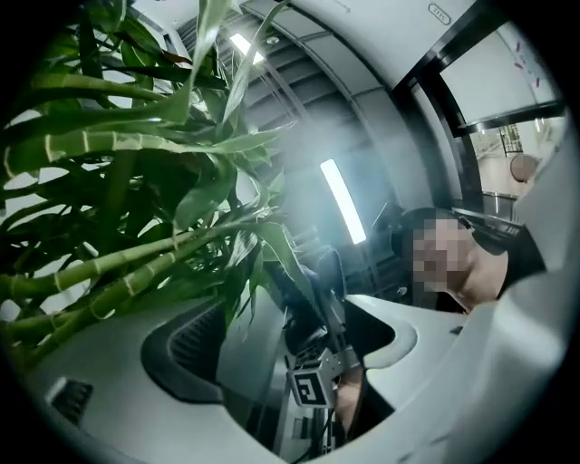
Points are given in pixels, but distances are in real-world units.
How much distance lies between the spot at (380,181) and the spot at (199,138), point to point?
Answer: 2.37 m.
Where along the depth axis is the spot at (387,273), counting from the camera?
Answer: 2.18 m.
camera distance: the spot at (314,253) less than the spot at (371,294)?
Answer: Yes.
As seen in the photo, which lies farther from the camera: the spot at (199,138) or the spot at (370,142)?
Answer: The spot at (370,142).
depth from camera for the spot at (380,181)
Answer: 1.83 m.
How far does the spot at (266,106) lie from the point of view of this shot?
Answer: 1.74 m.
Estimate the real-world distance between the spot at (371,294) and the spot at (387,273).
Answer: 0.54 m.
